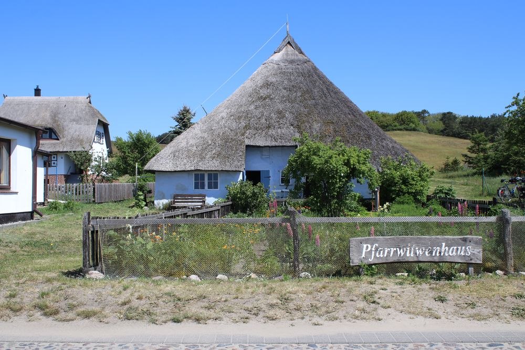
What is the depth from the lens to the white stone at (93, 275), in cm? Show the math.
Opposite edges: (85, 274), (104, 276)
Physical size across the line of sight ~ 35.3 cm
Apparent size = sqrt((104 - 85)**2 + (276 - 274)**2) = 19 px
Focal length ~ 480 px
Depth = focal length * physical size / apparent size = 480 * 35.3 / 19 = 891.8 cm
